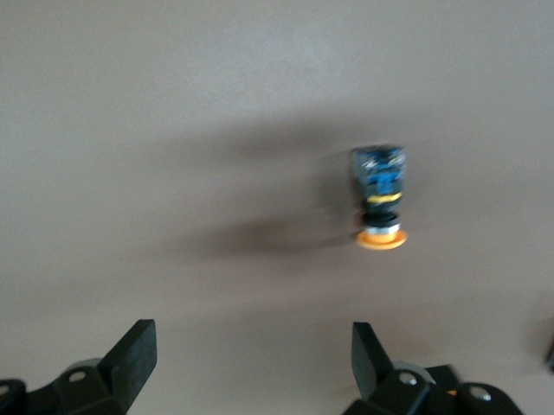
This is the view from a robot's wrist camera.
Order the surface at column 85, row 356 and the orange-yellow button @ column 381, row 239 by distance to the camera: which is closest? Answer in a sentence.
Out of the surface at column 85, row 356 and the orange-yellow button @ column 381, row 239, closest to the camera is the orange-yellow button @ column 381, row 239.

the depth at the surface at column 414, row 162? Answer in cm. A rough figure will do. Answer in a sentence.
The surface at column 414, row 162 has a depth from the camera of 28 centimeters.

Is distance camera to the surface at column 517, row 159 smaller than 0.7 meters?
Yes.

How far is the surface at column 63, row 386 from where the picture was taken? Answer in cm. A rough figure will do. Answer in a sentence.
In camera coordinates, the surface at column 63, row 386 has a depth of 10 centimeters.

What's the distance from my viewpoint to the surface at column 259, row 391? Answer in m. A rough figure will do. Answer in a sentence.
From where the picture was taken, the surface at column 259, row 391 is about 0.35 meters away.

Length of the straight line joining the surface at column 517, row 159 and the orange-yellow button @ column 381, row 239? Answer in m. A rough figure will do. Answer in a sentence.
The segment joining the surface at column 517, row 159 and the orange-yellow button @ column 381, row 239 has a length of 0.14 meters.

